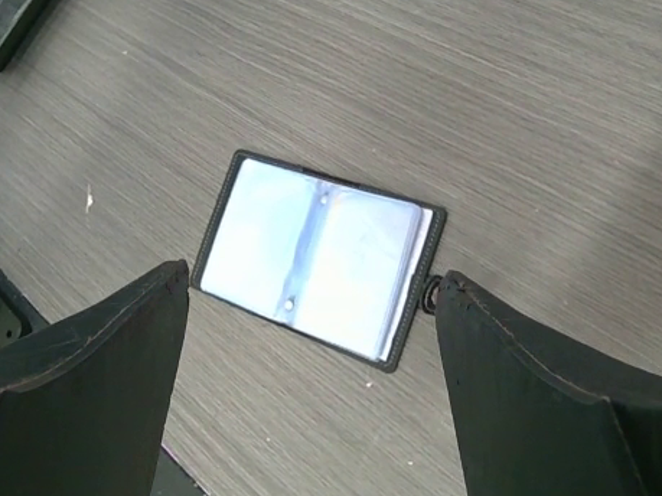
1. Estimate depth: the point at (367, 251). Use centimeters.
34.7
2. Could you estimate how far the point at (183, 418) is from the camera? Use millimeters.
394
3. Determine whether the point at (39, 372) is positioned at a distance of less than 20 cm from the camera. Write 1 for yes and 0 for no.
1
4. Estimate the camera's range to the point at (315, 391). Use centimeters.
35.9
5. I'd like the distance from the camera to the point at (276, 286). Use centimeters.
36.9
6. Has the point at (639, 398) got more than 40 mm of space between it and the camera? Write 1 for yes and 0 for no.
1
